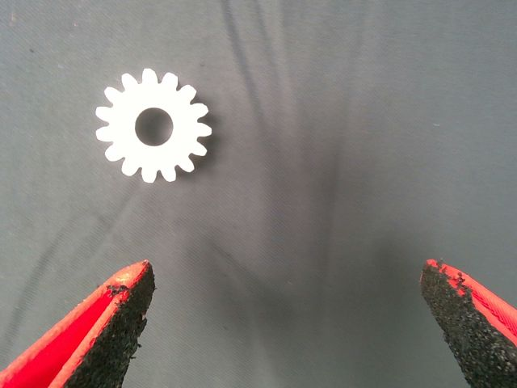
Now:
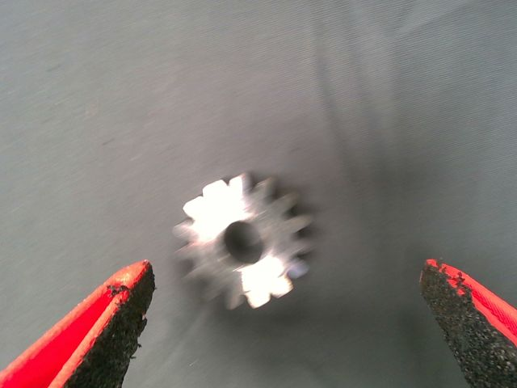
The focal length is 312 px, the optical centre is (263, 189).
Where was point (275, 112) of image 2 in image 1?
[184, 32]
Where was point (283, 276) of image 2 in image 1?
[186, 156]
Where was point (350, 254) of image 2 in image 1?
[250, 154]
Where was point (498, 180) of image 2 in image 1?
[362, 96]
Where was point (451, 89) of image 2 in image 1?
[326, 21]
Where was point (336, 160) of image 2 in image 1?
[236, 75]
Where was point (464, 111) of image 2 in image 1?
[336, 40]
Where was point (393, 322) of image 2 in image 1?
[285, 211]
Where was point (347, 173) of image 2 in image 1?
[245, 86]
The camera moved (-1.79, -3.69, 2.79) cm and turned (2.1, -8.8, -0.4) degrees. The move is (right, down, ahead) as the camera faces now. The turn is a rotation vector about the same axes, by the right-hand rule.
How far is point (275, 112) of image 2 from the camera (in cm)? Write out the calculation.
Same point in image 1: (184, 32)
Lens distortion: small
With the camera's turn undone = (184, 32) rotated by (-2.1, 8.8, 0.4) degrees = (235, 50)
Disparity in y = 50 − 112 = -62 px
Pixels from centre = 50 − 189 = -139 px
Depth = (focal length × move down − pixels from centre × move ahead) / disparity = (312 × (-3.69) − (-139) × 2.79) / (-62) = (-1151.28 − (-387.81)) / (-62) = -763.47 / (-62) = 12.3 cm
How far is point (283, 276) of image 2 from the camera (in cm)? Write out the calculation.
Same point in image 1: (186, 156)
Lens distortion: small
With the camera's turn undone = (186, 156) rotated by (-2.1, 8.8, 0.4) degrees = (236, 168)
Disparity in y = 168 − 276 = -108 px
Pixels from centre = 168 − 189 = -21 px
Depth = (focal length × move down − pixels from centre × move ahead) / disparity = (312 × (-3.69) − (-21) × 2.79) / (-108) = (-1151.28 − (-58.59)) / (-108) = -1092.69 / (-108) = 10.1 cm
